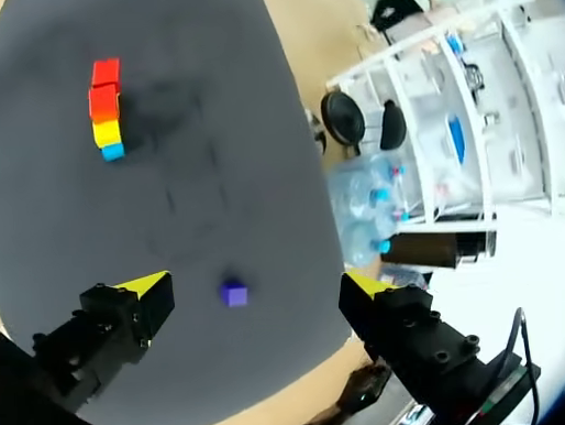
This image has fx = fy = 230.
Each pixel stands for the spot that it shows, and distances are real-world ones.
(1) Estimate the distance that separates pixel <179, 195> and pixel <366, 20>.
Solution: 3.207 m
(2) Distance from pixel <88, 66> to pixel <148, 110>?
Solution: 0.146 m
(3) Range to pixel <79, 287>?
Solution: 0.223 m
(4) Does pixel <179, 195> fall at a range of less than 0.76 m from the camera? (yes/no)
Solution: yes
